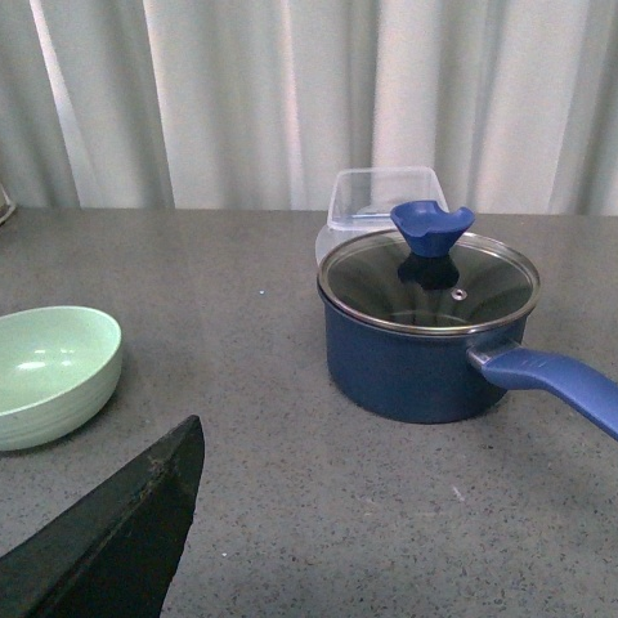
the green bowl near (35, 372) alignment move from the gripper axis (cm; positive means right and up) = [-27.2, -17.5]
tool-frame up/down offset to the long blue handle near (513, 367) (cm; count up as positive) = -10.6
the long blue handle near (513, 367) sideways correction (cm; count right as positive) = 7.8
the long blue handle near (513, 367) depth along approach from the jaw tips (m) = 0.168
